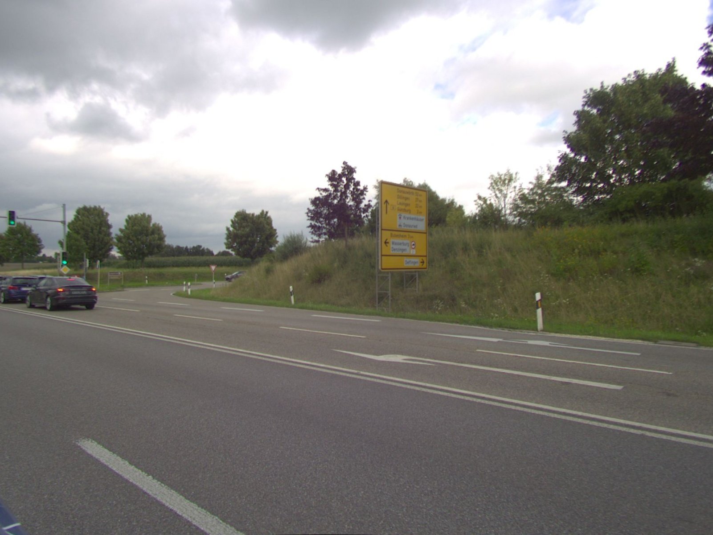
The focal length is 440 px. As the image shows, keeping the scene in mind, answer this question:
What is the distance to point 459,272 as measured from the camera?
21.9 m

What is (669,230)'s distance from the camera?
18.2 metres

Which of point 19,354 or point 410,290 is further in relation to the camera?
point 410,290

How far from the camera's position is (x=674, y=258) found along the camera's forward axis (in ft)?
54.8

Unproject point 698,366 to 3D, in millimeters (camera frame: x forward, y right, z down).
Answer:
(7851, 5724, 1614)

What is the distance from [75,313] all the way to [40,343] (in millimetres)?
9560

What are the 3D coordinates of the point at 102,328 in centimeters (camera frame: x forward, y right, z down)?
(1212, -716, 168)

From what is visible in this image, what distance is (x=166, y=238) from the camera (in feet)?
242

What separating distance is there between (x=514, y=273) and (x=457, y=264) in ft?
11.2

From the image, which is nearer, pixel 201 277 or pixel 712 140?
pixel 712 140

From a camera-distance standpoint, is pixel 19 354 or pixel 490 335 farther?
pixel 490 335

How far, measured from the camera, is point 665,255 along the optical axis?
17069 mm

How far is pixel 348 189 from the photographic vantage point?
101 ft

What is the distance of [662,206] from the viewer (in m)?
23.5

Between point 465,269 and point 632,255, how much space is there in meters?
6.85

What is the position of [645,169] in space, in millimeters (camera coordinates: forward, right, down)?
(24088, 14978, -4927)

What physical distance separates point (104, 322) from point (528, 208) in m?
23.1

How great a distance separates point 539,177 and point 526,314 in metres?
14.9

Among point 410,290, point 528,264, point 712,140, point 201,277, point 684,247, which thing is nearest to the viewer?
point 712,140

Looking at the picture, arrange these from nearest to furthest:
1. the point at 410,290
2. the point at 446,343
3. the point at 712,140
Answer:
1. the point at 446,343
2. the point at 712,140
3. the point at 410,290

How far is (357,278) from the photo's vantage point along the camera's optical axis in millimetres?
25507

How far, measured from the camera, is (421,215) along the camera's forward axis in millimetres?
21913

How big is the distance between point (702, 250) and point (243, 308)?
1874 centimetres
